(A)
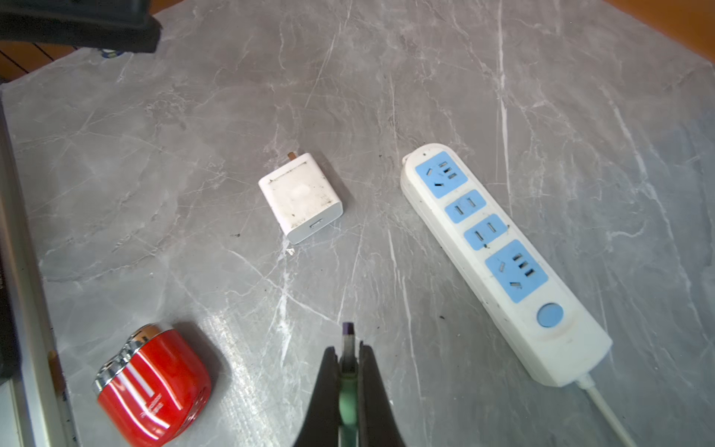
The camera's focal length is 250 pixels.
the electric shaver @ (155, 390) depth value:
16.5 cm.
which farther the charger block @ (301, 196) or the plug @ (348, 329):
The charger block.
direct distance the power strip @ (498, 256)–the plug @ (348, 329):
15.0 cm.
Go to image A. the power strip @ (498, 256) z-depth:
19.0 cm.
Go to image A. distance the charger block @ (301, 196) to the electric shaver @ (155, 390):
15.7 cm.
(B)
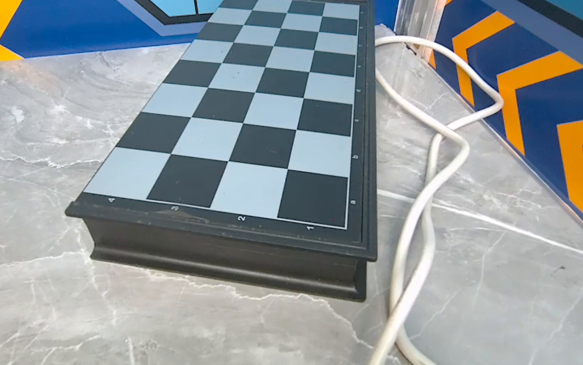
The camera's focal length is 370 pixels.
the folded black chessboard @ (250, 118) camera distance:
24.7 cm.
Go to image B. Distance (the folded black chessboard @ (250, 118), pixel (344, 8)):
20.2 cm.
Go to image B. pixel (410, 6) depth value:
45.5 cm.
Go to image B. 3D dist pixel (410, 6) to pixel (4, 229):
45.6 cm.
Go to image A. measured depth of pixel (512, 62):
29.8 cm.
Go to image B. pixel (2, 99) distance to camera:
32.3 cm.
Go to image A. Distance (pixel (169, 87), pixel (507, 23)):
43.1 cm.
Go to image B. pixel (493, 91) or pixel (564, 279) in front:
Pixel (564, 279).
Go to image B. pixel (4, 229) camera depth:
22.7 cm.
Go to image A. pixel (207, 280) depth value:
22.1 cm.
